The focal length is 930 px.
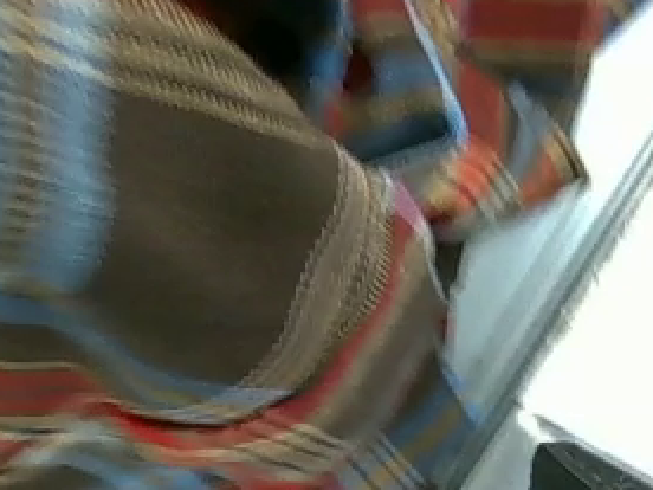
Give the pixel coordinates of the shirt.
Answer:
[1,183]

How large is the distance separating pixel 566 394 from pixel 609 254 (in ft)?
0.16

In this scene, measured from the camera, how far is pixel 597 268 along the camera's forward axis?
12.98 inches

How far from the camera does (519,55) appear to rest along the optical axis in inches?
12.32

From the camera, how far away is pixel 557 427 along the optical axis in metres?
0.33

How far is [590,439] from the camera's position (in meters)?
0.33

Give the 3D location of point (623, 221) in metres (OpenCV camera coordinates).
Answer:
(0.101, -0.008, 0.331)

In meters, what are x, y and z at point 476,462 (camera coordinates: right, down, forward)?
(0.053, 0.076, 0.333)

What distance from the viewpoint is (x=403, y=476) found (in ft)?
1.08

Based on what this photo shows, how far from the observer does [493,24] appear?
0.31 m

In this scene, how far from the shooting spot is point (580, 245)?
33.2cm

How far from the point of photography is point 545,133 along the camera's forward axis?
1.043 ft
